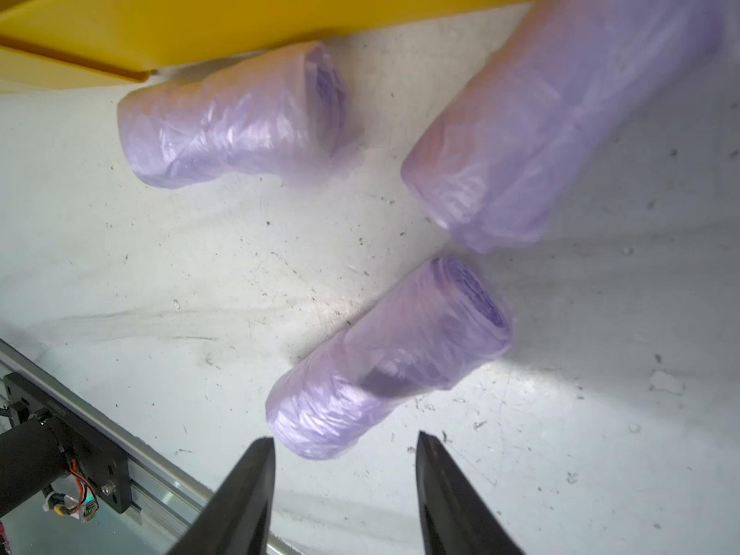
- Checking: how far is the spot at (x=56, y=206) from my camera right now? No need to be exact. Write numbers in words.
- twenty-one centimetres
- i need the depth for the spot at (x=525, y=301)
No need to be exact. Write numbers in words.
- twelve centimetres
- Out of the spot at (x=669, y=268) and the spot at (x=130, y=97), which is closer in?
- the spot at (x=669, y=268)
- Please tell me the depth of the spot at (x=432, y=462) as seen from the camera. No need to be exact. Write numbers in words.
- eight centimetres
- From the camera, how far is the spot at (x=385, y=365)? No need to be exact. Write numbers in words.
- eleven centimetres
